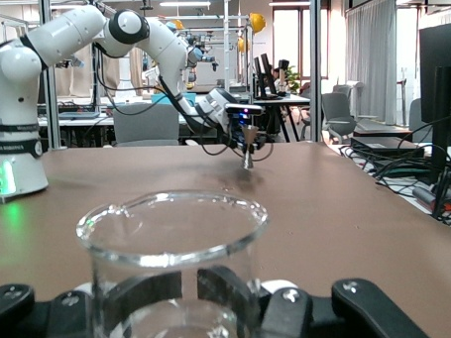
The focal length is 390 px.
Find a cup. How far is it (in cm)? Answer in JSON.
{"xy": [177, 285], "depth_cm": 10.4}
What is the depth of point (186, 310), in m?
0.105
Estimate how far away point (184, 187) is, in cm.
106.9
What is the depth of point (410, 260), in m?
0.635
